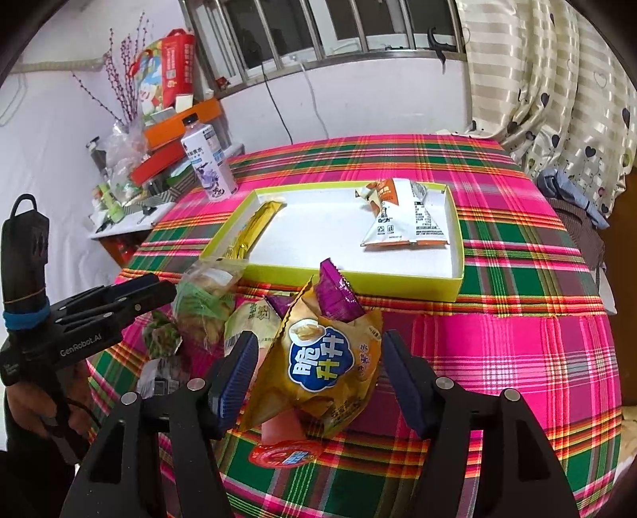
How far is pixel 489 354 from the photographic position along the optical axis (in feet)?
0.499

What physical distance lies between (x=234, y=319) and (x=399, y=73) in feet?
2.437

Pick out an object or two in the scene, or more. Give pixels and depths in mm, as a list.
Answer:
- yellow chip bag [330, 358]: 122 mm
- tray [358, 279]: 204 mm

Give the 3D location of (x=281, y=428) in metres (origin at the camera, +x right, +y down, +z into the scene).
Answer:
(-0.024, 0.101, 0.133)

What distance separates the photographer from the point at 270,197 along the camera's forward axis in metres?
0.357

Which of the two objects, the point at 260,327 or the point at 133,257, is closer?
the point at 260,327

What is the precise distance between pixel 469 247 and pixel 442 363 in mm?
137

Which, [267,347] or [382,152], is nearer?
[267,347]

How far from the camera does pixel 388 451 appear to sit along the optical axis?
12.9cm

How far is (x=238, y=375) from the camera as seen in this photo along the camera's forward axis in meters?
0.084

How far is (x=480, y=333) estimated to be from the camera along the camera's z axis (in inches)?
6.54

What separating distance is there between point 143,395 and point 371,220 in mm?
324

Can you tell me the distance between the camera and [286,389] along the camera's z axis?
11.8cm

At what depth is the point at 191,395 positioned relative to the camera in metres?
0.067

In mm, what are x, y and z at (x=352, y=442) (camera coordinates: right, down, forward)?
(24, 120, 140)

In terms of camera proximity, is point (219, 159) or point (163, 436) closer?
point (163, 436)

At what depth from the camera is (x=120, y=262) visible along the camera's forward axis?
3.042 feet

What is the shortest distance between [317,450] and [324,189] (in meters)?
0.298
